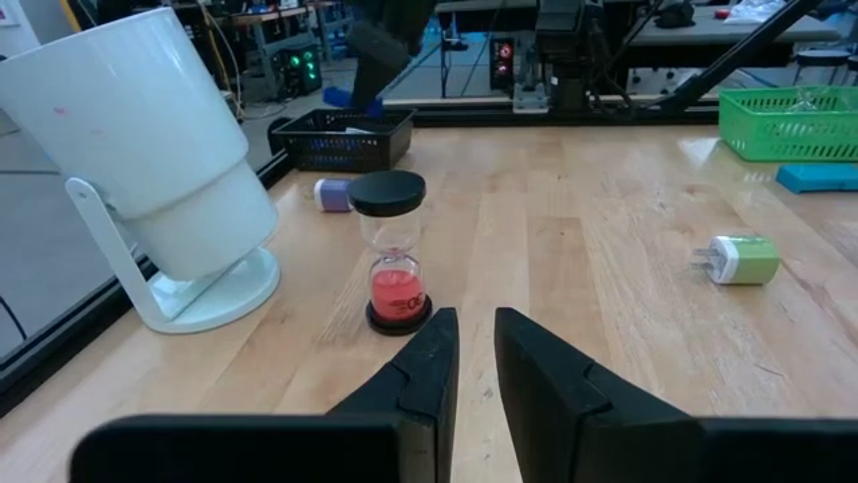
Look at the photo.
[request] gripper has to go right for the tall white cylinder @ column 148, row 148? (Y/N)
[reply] N
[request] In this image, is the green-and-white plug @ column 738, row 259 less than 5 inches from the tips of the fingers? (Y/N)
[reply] N
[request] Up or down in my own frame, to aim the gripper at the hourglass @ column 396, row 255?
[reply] For pointing at the hourglass @ column 396, row 255, the required vertical shift in the gripper frame is down.
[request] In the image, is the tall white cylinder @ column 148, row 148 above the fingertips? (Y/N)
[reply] Y.
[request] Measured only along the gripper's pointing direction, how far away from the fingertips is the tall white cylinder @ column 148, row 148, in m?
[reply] 0.145 meters along the approach axis.
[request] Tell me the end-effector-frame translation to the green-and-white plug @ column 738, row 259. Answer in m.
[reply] The gripper should go 0.192 meters to the right, 0.051 meters down and 0.170 meters forward.
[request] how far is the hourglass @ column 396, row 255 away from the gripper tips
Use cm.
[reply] Estimated at 16.2 centimeters.
